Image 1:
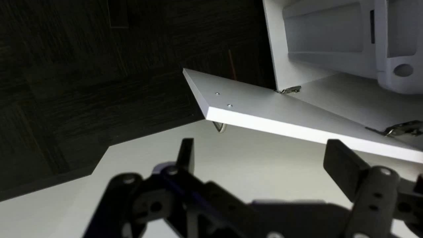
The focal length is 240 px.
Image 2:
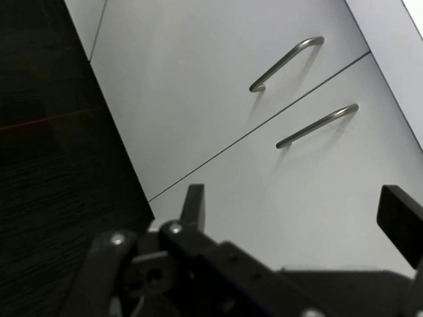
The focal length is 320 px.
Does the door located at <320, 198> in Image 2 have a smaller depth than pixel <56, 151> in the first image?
yes
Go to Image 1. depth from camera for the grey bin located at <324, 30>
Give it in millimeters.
658mm
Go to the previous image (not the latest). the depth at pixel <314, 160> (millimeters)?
643mm
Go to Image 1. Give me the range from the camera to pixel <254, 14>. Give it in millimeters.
1183mm
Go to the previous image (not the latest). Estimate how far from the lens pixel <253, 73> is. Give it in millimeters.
1277mm
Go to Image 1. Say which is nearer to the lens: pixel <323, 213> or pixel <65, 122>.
pixel <323, 213>
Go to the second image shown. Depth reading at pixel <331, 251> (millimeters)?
411mm
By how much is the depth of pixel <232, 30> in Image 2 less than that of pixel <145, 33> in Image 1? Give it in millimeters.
679mm
